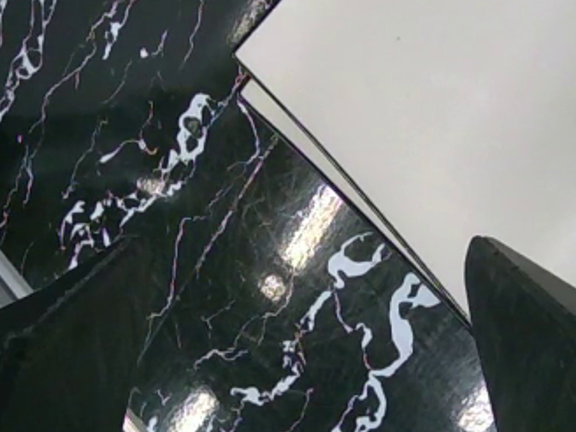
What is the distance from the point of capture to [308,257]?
38.4 centimetres

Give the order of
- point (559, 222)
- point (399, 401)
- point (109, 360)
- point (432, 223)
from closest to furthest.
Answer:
point (109, 360)
point (559, 222)
point (432, 223)
point (399, 401)

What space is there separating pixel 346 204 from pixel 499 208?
7.9 centimetres

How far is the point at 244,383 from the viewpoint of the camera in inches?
16.29

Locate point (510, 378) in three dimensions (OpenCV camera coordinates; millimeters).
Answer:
(38, 28, 119)

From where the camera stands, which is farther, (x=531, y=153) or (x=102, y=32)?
(x=102, y=32)

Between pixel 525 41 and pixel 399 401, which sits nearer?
pixel 525 41

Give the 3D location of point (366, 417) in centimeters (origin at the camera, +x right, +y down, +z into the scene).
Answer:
(4.2, 10.6, 37.3)

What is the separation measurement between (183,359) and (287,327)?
0.267ft

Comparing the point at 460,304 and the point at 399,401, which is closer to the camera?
the point at 460,304

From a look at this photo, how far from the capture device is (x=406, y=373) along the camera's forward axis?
0.359 m

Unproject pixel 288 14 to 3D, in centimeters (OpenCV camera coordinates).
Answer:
(0.1, -10.2, 34.1)

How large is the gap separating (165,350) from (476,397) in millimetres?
199

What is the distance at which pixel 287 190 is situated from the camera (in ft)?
1.272

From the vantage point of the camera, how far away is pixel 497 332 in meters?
0.126

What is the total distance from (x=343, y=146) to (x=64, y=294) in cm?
24.1

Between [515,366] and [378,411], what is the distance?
266 mm

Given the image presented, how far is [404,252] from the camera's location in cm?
33.3

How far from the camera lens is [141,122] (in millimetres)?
442

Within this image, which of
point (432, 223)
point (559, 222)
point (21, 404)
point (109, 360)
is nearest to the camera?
point (21, 404)

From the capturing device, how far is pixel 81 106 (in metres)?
0.469

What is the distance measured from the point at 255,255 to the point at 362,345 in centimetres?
8.1

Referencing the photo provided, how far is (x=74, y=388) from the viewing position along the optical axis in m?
0.107
